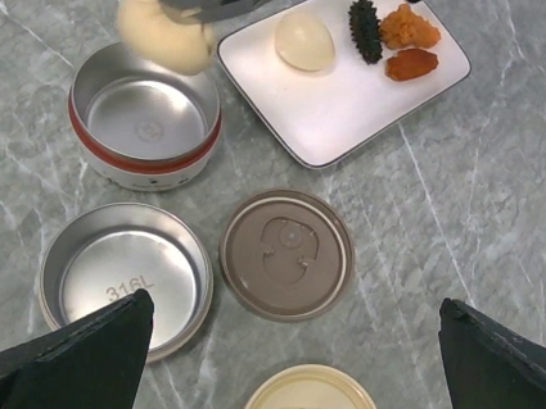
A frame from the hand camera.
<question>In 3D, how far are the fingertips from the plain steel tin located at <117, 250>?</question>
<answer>0.281 m</answer>
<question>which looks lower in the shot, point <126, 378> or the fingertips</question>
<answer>point <126, 378></answer>
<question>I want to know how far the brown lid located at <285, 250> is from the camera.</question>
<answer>0.436 m</answer>
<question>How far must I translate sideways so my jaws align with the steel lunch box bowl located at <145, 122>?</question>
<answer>left: 0.142 m</answer>
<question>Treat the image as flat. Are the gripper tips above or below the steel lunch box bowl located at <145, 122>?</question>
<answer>below</answer>
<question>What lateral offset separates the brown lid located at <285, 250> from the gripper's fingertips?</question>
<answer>left: 0.021 m</answer>
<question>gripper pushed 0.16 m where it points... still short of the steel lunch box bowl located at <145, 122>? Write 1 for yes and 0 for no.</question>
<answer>1</answer>
